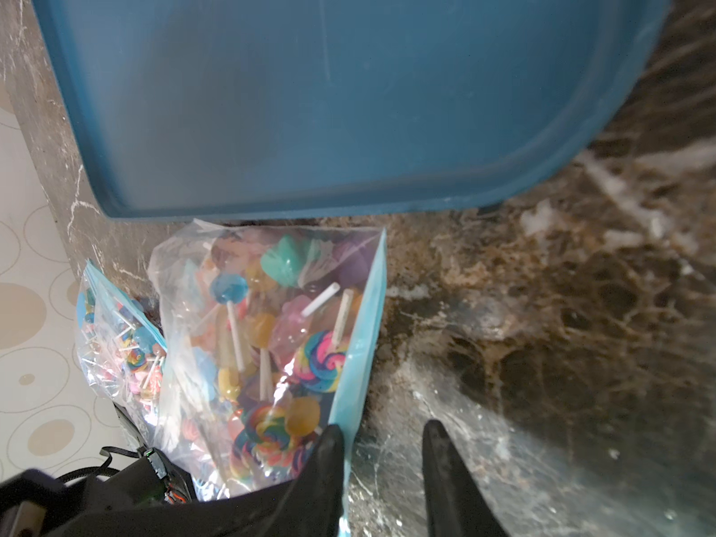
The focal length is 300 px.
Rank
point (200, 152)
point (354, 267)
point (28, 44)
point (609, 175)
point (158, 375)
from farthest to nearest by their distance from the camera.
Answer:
point (28, 44), point (158, 375), point (200, 152), point (354, 267), point (609, 175)

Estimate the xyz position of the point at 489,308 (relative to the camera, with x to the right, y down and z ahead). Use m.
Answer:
(0.041, 0.011, 0.090)

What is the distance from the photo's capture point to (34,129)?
44.9 cm

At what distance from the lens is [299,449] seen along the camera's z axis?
0.130 meters

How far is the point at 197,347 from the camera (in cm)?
16.3

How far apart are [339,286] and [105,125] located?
26.2 centimetres

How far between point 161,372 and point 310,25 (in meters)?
0.308

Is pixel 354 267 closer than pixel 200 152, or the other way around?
pixel 354 267

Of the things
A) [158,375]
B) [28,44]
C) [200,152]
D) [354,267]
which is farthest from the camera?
[28,44]

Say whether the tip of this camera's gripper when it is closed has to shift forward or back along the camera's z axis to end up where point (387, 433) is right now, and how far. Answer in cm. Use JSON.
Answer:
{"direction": "forward", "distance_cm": 4.0}

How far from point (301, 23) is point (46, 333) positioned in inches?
29.67

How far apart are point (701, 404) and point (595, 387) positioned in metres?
0.020

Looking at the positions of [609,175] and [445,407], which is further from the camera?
[445,407]

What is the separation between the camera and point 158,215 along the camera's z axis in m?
0.206

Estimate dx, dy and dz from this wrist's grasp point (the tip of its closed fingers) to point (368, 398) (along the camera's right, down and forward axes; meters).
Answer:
(-0.003, 0.006, 0.043)

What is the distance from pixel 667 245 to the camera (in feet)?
0.196

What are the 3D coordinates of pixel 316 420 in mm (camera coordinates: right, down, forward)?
(-16, 57, 124)

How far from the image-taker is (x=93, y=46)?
0.223m

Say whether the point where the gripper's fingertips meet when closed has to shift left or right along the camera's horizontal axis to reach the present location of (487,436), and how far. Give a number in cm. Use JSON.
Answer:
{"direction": "right", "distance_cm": 3.7}

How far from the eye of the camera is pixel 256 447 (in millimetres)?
143

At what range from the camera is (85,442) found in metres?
0.633

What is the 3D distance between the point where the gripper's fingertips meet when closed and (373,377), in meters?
0.037

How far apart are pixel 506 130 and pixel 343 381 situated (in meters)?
0.088

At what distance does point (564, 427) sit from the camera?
0.275 ft

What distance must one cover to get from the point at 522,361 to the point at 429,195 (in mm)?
54

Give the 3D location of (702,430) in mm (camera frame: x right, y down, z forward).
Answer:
(80, 35, 63)

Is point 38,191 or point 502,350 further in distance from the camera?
point 38,191
